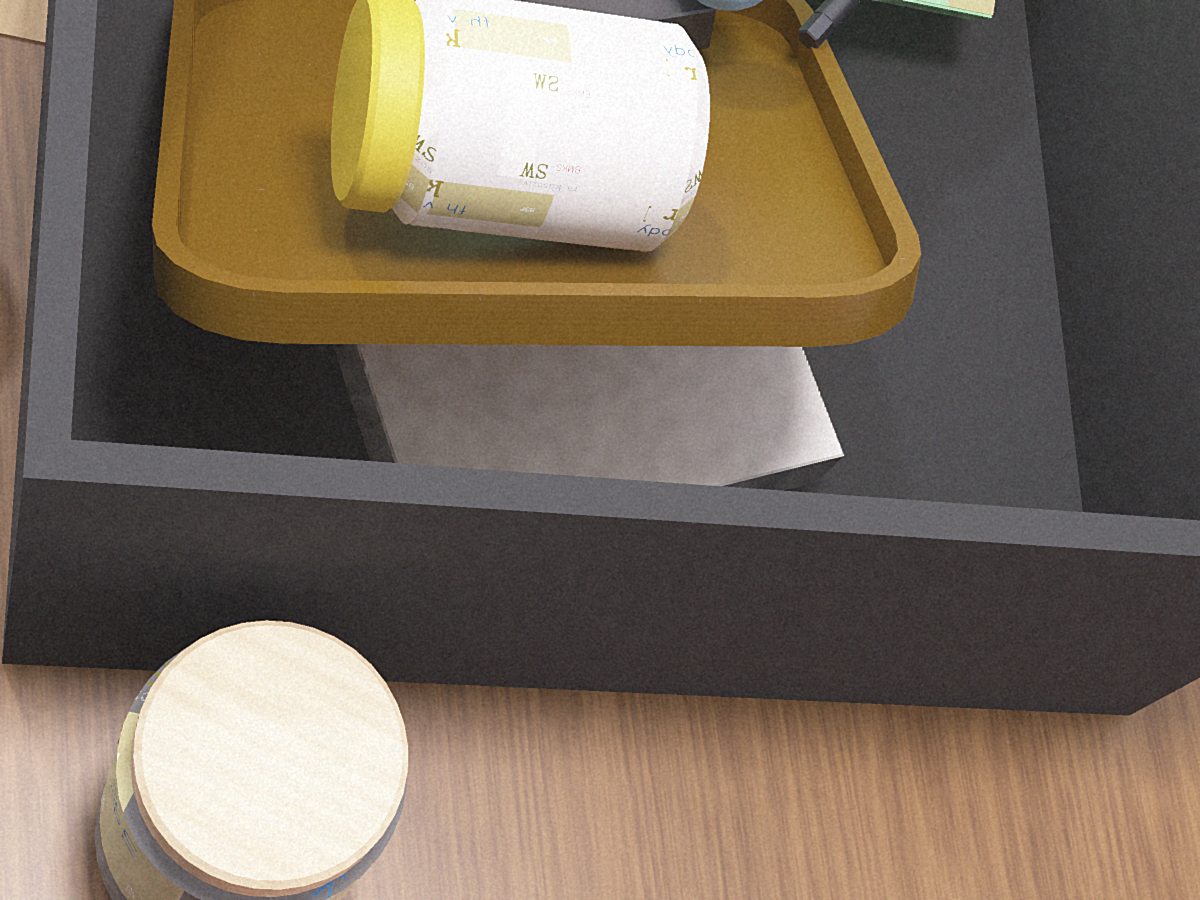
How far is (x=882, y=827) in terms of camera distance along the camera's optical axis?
2.582 ft

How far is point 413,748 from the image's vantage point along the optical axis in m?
0.75

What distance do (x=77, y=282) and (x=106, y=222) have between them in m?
0.20

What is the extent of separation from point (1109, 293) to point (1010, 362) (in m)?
0.05

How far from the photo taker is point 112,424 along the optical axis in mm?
760

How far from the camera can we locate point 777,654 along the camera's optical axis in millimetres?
740

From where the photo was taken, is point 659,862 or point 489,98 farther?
point 659,862

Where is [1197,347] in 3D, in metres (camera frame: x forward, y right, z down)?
(0.778, 0.205, -0.035)

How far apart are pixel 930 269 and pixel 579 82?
270 millimetres

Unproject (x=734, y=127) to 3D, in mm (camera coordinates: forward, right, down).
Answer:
(769, 46, -110)

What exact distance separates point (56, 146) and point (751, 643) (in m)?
0.27

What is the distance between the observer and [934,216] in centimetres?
88.1

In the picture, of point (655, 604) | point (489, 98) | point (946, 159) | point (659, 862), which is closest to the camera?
point (489, 98)

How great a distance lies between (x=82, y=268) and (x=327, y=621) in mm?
171

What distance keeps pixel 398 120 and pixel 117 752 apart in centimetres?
19.3

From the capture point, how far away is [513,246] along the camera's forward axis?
2.261 ft

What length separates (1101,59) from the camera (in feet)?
2.83

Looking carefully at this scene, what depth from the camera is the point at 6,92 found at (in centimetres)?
79.9

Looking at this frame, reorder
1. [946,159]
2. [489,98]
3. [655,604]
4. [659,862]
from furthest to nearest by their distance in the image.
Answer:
[946,159]
[659,862]
[655,604]
[489,98]

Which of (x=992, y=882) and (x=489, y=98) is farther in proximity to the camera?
(x=992, y=882)

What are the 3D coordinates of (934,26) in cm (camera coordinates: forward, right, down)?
(91.5, 13.5, -17.1)

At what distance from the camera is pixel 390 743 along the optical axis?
63.3cm

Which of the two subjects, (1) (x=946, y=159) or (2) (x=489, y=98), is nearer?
(2) (x=489, y=98)
